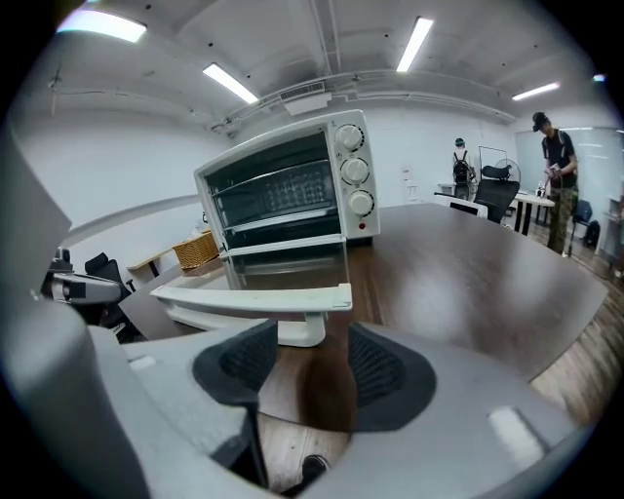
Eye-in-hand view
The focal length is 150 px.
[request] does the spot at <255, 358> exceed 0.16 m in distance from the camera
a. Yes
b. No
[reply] b
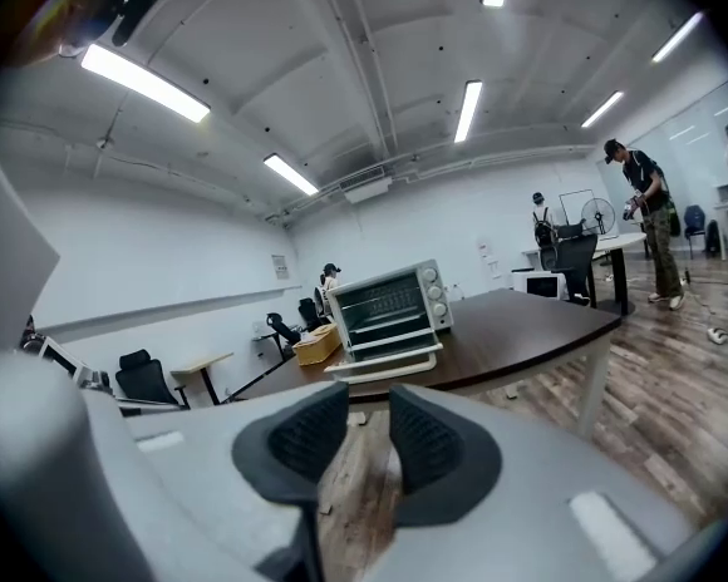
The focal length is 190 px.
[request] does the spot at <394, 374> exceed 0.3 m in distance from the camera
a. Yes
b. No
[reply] a
